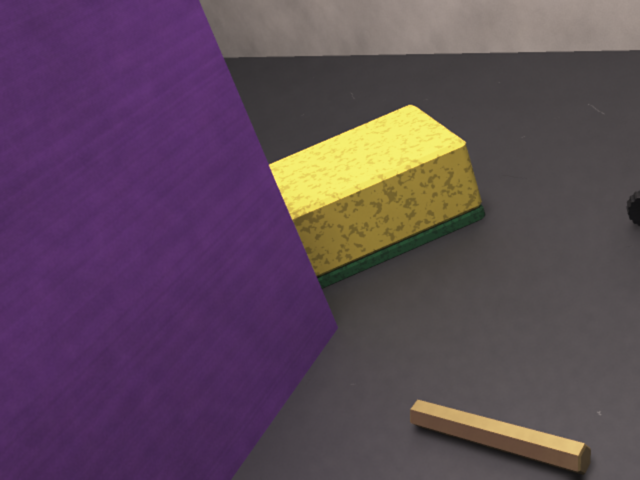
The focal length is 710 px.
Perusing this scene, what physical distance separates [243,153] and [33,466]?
0.118 metres

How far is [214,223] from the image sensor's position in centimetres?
23.4

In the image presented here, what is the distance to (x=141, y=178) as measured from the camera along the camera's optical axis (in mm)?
209

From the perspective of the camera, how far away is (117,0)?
0.666 ft

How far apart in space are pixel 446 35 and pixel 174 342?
449 mm

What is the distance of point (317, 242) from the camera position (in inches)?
12.21

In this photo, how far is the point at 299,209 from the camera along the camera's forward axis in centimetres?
30.5

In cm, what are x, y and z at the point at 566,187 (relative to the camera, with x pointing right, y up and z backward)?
(11.2, 2.4, -32.2)

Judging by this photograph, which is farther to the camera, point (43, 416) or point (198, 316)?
point (198, 316)

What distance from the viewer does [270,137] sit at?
1.740 feet

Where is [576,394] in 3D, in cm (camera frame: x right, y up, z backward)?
(7.8, -4.7, -21.7)

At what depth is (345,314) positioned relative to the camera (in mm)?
298

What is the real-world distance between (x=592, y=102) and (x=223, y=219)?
245mm

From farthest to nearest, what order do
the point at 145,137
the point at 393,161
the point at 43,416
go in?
the point at 393,161 → the point at 145,137 → the point at 43,416

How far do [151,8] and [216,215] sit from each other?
67 millimetres

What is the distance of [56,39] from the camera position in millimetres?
187

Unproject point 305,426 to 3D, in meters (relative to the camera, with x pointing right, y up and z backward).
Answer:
(-0.005, -0.065, -0.247)

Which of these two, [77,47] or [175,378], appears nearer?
[77,47]

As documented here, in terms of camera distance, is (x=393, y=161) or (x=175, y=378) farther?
(x=393, y=161)

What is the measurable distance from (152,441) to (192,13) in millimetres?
133

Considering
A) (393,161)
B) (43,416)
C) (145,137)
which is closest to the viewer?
(43,416)

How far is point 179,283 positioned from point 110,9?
0.270 ft

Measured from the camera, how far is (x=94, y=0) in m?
0.197
